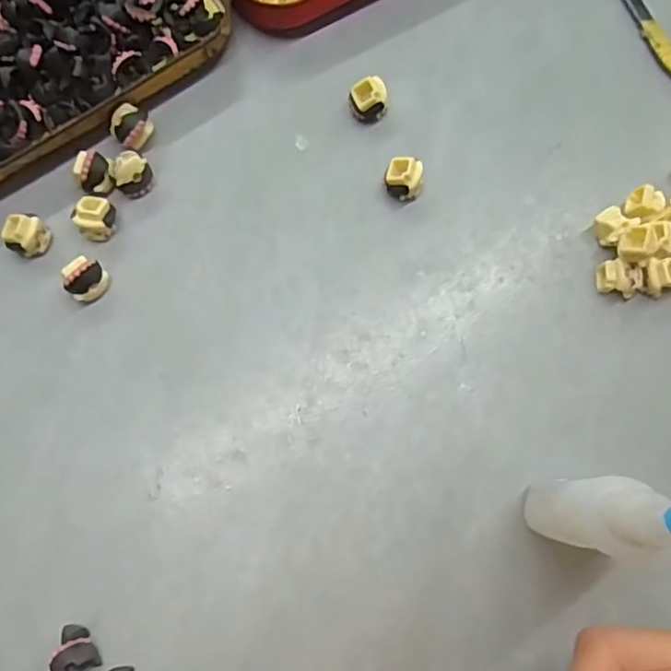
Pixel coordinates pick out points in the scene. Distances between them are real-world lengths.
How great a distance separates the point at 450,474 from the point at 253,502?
76 mm

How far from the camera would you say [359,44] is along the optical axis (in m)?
0.277

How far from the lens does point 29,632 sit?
21.8 centimetres

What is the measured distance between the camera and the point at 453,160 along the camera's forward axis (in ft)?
0.868

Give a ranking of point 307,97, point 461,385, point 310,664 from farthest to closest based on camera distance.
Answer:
1. point 307,97
2. point 461,385
3. point 310,664

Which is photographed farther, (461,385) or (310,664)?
(461,385)

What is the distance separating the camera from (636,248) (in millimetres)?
232

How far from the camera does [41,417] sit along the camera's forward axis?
0.770ft

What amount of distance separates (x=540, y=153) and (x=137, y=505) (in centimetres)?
22.1

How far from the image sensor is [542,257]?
0.254 metres

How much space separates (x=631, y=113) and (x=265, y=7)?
0.551 feet

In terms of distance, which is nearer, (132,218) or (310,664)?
(310,664)

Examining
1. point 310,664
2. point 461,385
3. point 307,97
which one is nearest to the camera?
point 310,664

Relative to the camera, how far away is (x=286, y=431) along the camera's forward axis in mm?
236

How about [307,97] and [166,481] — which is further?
[307,97]

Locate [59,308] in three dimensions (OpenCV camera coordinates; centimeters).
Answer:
(-11.3, -1.1, 24.8)

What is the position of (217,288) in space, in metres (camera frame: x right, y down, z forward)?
(-0.048, -0.019, 0.251)

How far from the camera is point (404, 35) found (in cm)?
27.9

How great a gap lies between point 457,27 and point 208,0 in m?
0.113

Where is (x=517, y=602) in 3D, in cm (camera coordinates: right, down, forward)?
(6.6, 9.7, 22.1)

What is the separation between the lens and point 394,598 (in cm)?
22.2

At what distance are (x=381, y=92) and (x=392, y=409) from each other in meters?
0.133

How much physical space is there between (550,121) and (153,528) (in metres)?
0.238
